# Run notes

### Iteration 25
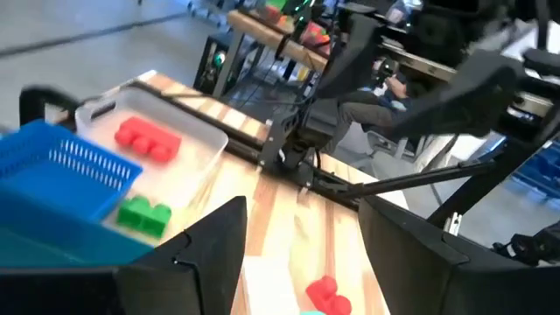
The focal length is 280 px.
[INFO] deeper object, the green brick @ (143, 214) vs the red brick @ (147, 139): The red brick
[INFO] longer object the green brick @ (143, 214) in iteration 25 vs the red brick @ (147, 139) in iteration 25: The red brick

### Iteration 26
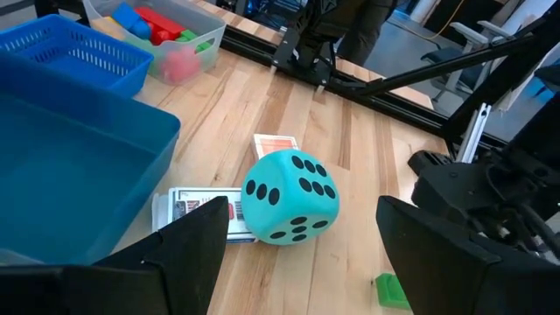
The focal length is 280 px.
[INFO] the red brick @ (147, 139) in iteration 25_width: 6.4 cm
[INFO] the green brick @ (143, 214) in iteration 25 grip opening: 4.2 cm
